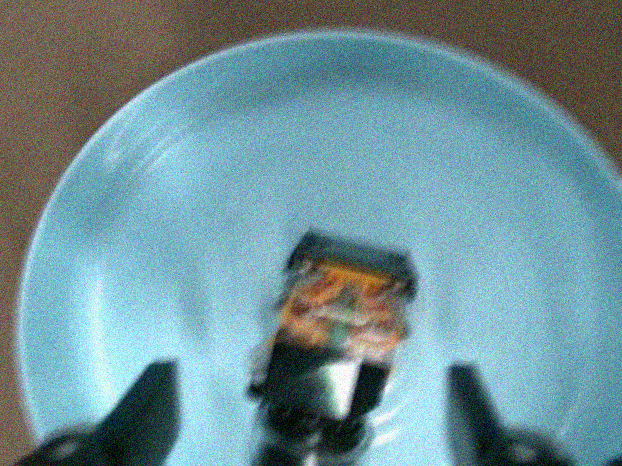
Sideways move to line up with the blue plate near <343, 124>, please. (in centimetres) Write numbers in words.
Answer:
right: one centimetre
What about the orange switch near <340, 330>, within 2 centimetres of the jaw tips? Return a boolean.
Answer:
false
